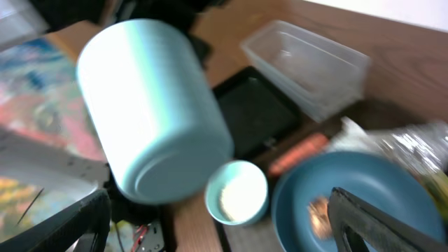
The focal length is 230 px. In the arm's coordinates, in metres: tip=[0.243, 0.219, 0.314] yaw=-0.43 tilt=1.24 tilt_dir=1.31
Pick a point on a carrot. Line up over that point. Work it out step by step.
Carrot: at (297, 154)
Going straight down, the gripper lands: below the picture
Offset right in the picture ~ 0.014 m
Offset up in the picture ~ 0.221 m
Picture right, in the arm's axes = (cos(yaw), sin(yaw)) = (cos(-0.43), sin(-0.43)) = (0.909, -0.417)
Picture up, in the arm's axes = (-sin(yaw), cos(yaw)) = (0.417, 0.909)
Move = offset right * picture right + offset up * picture up = 0.014 * (0.909, -0.417) + 0.221 * (0.417, 0.909) = (0.105, 0.195) m
New position = tip + move = (0.243, 0.219) + (0.105, 0.195) = (0.348, 0.414) m
Distance to move = sqrt(0.105**2 + 0.195**2) = 0.221 m
Already lined up (within 0.02 m)? 0.221 >= 0.02, so no
